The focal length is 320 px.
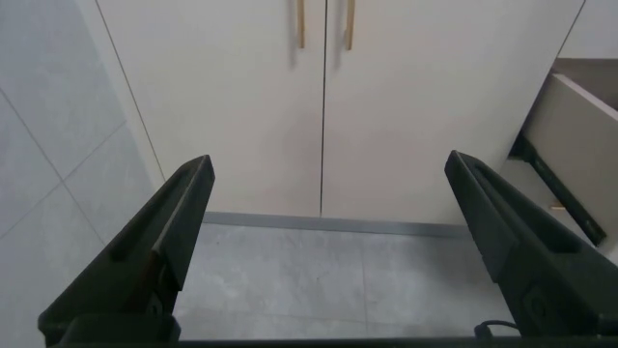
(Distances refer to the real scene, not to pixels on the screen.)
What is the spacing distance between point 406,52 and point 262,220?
622 millimetres

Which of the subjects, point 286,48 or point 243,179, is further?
point 243,179

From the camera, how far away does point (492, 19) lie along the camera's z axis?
507mm

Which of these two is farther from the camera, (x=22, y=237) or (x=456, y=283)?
(x=456, y=283)

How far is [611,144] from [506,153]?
232mm

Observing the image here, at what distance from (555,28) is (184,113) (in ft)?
2.264

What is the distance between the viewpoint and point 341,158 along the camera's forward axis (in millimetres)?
716

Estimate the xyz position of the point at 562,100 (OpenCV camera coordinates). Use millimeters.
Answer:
(438, -133, 535)

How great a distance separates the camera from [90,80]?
0.574 metres

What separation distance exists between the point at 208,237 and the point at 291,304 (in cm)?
33.1

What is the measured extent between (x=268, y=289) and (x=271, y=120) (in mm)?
443

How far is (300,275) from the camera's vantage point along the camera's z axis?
33.45 inches

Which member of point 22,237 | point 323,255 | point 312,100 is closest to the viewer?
point 22,237

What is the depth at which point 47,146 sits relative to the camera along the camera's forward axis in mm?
500

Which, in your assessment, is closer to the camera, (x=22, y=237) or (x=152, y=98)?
(x=22, y=237)

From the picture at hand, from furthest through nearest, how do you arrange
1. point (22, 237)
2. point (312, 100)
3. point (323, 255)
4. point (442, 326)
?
point (323, 255)
point (442, 326)
point (312, 100)
point (22, 237)

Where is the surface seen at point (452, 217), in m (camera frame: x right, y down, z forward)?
(0.375, 0.102, 0.813)

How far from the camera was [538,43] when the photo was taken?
52.4 cm

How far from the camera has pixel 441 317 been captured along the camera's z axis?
76.2cm

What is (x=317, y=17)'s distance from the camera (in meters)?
0.525

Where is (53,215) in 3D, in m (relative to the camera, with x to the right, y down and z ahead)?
(-0.422, 0.062, 0.519)

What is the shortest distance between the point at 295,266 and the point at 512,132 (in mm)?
609

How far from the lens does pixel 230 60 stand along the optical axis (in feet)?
1.910
